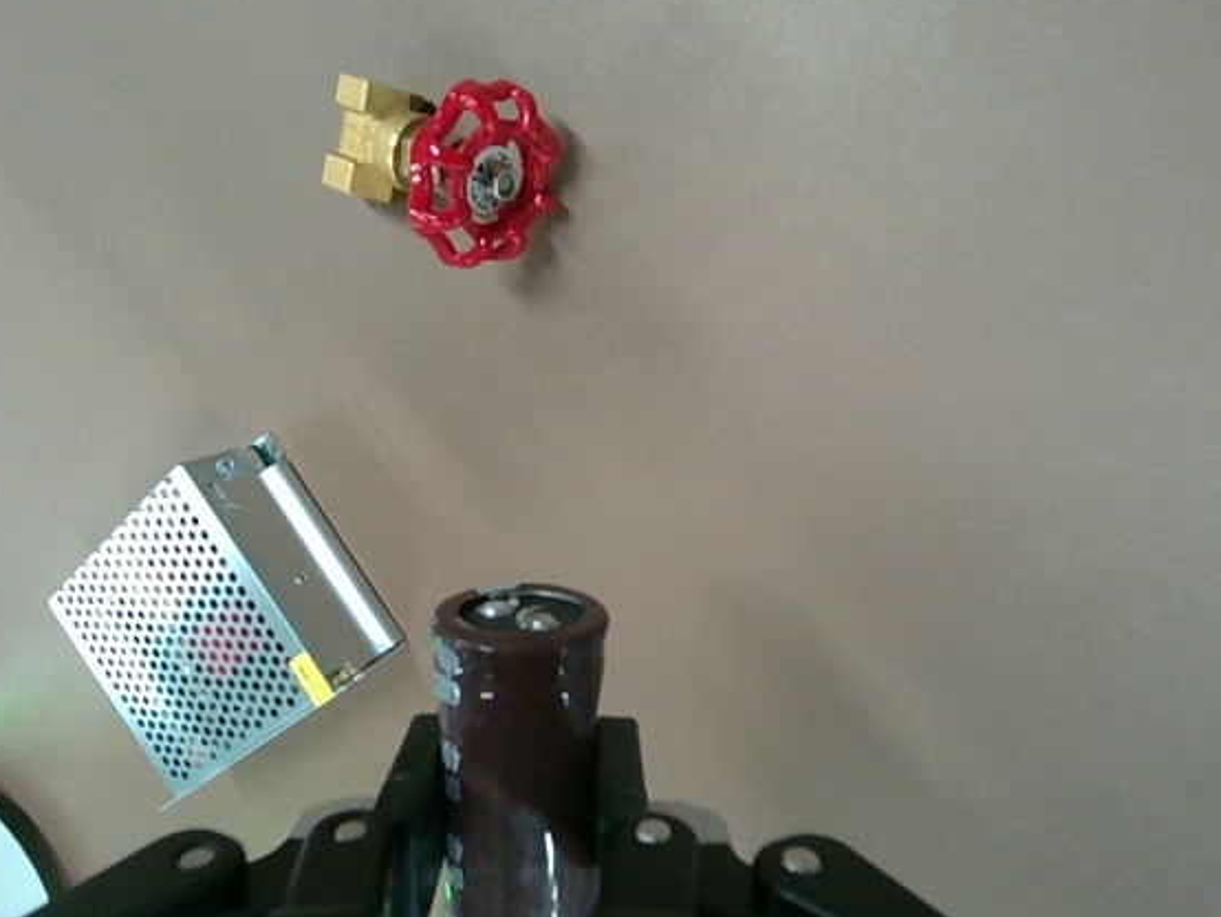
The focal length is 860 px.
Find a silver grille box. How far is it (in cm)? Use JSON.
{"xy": [223, 616], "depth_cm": 30.7}
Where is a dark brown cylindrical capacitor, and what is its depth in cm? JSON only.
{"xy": [516, 649], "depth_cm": 13.2}
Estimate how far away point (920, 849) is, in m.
0.265
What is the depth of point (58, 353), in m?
0.366
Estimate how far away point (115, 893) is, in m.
0.102
